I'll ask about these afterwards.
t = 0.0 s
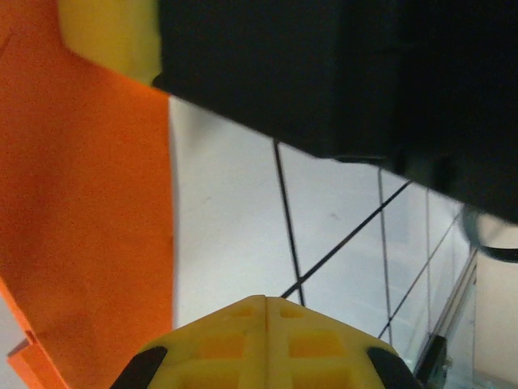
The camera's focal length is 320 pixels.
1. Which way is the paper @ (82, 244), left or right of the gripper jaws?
left
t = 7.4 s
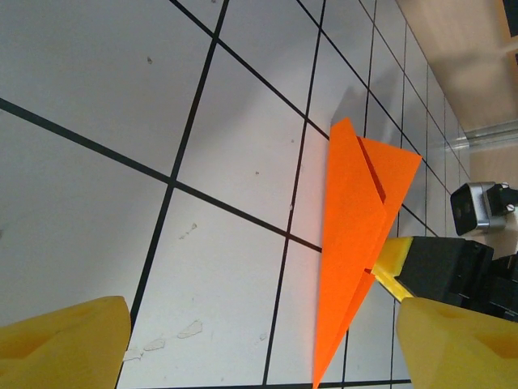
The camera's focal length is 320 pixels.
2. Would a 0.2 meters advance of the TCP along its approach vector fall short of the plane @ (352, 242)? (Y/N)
N
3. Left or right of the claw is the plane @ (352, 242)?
right
